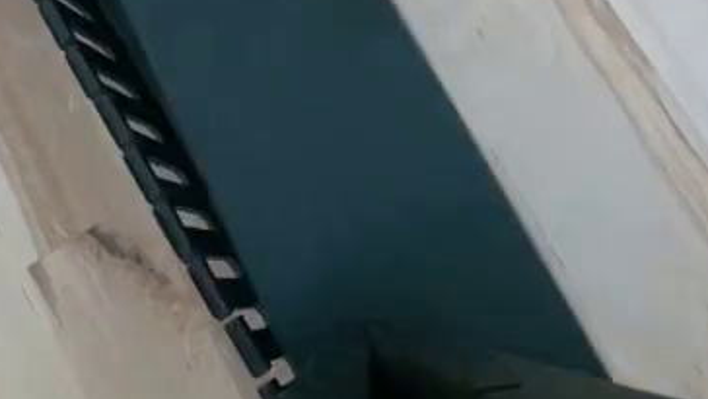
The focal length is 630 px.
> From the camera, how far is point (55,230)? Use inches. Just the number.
7.2
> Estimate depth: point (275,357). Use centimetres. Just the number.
16.1
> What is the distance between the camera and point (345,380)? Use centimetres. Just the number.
7.5
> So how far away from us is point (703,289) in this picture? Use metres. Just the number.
0.157
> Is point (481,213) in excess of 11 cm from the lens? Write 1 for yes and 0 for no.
1
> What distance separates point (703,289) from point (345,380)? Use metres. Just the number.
0.118
